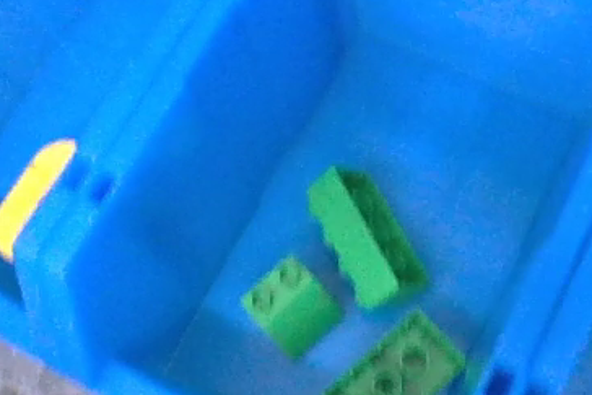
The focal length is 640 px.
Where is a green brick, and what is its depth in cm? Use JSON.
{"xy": [370, 243], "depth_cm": 27.3}
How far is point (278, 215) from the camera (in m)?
0.319
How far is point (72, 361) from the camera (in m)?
0.241
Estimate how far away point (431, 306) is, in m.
0.300
